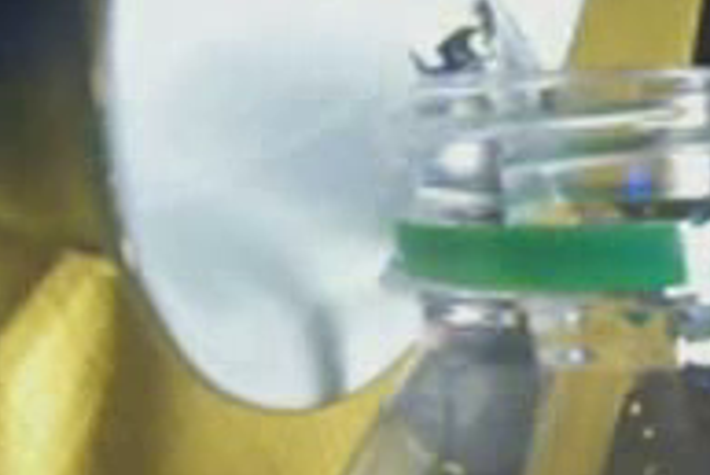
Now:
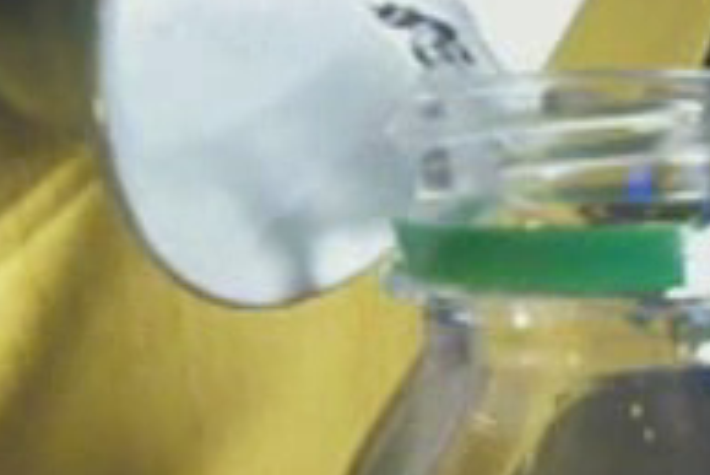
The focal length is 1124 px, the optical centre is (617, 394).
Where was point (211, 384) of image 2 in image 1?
[255, 457]
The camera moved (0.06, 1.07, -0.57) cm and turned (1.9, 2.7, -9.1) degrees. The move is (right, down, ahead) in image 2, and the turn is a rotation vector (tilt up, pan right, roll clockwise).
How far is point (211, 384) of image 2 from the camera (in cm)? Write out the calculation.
Match in image 1: (255, 457)
Lens distortion: too large to triangulate
Estimated depth ≈ 22.4 cm
